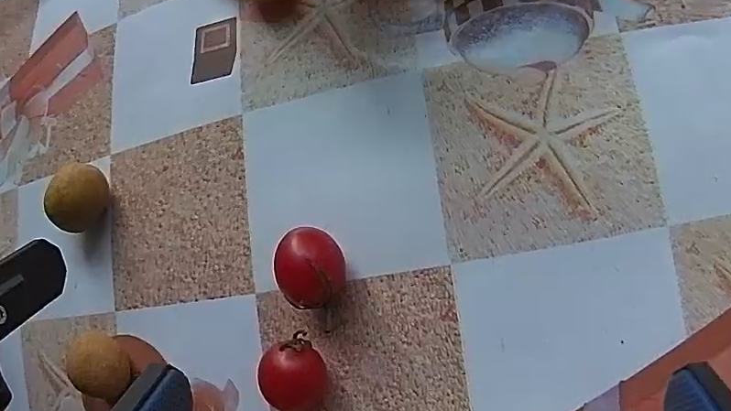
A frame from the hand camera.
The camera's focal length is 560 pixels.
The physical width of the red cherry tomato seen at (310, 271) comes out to 2.2cm.
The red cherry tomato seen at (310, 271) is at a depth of 16.4cm.
